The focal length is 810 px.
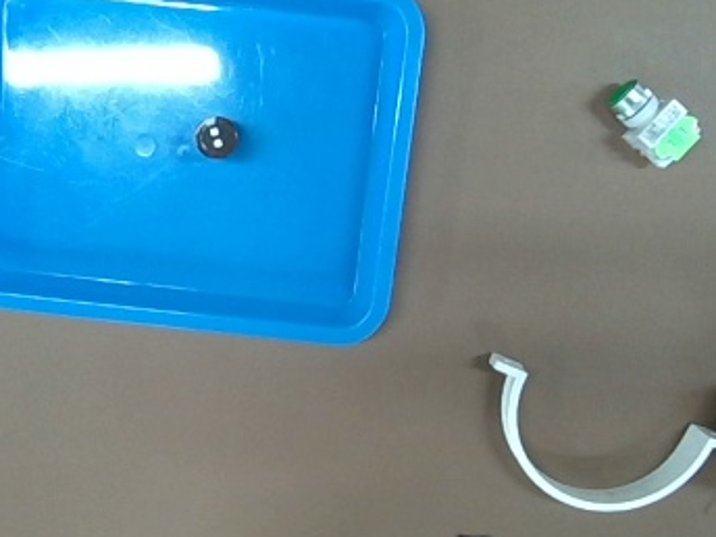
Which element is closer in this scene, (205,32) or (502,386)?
(205,32)

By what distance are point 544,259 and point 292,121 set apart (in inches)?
8.69

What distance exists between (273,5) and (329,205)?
153 mm

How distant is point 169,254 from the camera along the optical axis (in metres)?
0.615

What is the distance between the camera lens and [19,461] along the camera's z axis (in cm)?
63.2

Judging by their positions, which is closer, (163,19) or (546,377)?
(163,19)

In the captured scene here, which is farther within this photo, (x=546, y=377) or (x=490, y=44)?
(x=546, y=377)

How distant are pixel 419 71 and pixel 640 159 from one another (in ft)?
0.604

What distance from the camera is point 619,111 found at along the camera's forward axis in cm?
60.3

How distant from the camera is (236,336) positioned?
0.631m

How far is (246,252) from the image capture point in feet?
2.033

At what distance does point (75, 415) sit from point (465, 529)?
0.332 m

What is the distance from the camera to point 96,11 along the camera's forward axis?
0.580 m

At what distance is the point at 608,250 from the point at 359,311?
0.653 feet

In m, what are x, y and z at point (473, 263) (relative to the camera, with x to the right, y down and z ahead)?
(0.088, -0.004, 0.638)

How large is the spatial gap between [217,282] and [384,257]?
0.130m

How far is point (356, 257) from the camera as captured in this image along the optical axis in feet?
2.052

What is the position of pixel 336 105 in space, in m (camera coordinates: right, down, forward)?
(-0.017, -0.122, 0.608)

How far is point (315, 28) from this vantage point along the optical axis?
23.50 inches

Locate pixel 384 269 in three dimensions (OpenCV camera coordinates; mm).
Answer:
(18, 1, 606)

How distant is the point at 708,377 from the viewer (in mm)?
669
